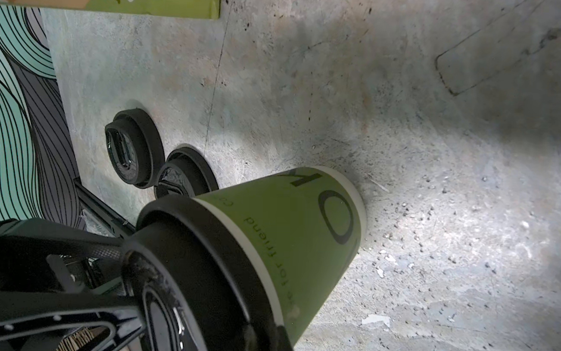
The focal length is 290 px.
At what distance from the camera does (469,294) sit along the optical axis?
156 mm

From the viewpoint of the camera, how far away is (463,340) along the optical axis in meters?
0.164

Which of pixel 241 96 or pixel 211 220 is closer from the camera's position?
pixel 211 220

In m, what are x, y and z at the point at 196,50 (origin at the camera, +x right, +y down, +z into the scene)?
(-0.071, -0.098, 0.241)

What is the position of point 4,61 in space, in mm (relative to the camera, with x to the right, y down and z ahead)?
(-495, -192, 487)

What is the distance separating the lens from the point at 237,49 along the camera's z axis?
211 mm

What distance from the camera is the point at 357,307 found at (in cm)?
20.4

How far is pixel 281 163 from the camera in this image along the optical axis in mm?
214

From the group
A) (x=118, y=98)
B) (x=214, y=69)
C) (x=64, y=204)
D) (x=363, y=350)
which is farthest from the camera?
(x=64, y=204)

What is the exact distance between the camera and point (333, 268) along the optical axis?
0.136 m

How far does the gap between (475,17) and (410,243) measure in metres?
0.106

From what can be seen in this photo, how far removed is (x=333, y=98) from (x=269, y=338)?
0.128 meters

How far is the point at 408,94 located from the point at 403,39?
0.080ft

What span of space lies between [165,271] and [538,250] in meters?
0.153

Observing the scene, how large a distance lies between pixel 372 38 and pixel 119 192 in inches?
17.11

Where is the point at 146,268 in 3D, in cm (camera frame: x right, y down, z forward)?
(-5.1, 3.3, 10.8)

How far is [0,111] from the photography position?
497 millimetres

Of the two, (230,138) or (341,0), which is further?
(230,138)

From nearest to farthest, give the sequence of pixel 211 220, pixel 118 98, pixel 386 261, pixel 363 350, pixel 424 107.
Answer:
pixel 211 220 < pixel 424 107 < pixel 386 261 < pixel 363 350 < pixel 118 98

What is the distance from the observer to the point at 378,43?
151 millimetres

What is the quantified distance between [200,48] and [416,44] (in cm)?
16.6

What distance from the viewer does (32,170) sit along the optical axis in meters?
0.552

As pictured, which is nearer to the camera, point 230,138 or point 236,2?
point 236,2
